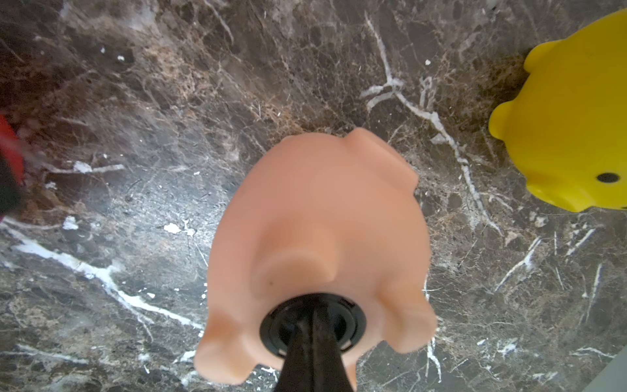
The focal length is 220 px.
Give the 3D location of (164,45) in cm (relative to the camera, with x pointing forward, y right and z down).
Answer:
(13.3, -9.0, -8.4)

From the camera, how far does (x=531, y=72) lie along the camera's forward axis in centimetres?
17.2

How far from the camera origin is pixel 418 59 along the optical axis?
16.1cm

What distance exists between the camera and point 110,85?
0.437ft

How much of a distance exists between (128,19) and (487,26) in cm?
24.2

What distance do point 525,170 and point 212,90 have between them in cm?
22.7

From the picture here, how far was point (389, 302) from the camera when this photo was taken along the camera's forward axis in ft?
0.264

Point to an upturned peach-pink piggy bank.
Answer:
(323, 210)

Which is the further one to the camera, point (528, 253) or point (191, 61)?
point (528, 253)

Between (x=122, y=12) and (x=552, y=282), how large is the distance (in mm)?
453

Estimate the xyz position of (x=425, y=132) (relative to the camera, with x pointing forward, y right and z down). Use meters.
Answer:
(0.178, 0.092, -0.047)

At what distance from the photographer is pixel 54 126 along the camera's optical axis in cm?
13.4

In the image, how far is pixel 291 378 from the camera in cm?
6.0

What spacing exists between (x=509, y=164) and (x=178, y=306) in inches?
12.31

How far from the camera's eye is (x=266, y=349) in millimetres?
91

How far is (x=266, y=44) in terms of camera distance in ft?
0.465

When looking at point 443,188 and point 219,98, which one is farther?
point 443,188

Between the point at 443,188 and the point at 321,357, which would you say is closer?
the point at 321,357

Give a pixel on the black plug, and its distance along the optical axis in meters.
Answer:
[354, 323], 0.088 meters
